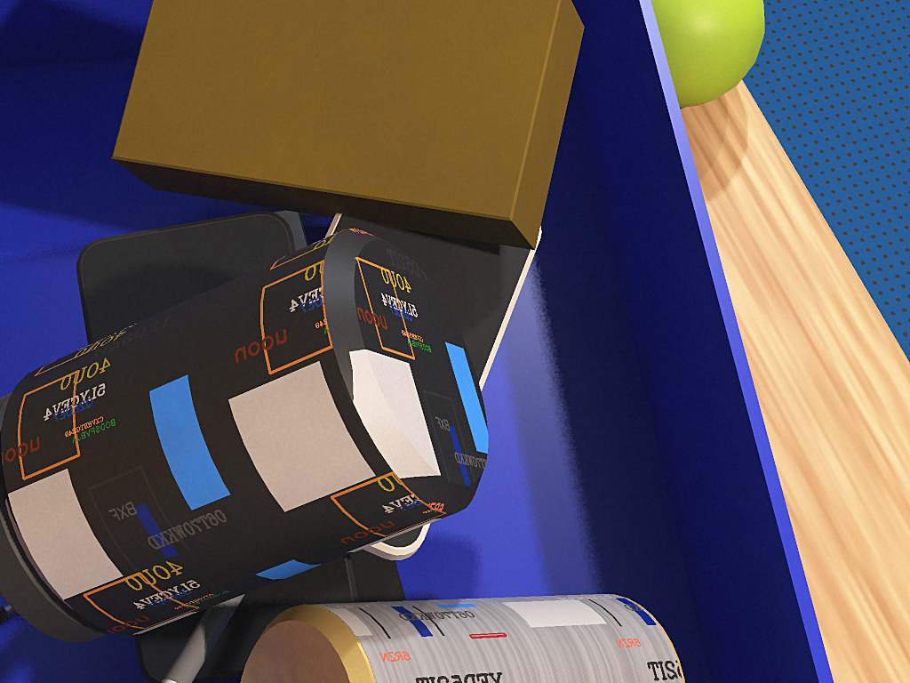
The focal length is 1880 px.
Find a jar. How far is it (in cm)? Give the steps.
Location: (236, 441)
Edge pixels: (171, 307), (276, 582)
Size in pixels = √((276 - 171)² + (582 - 307)²) = 294 px
Physical size ≈ 8.3 cm
Distance = focal length · physical size / size in pixels = 1880 · 8.3 / 294 = 53.1 cm
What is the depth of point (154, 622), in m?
0.545
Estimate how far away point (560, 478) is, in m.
0.711
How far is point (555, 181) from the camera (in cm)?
78.9
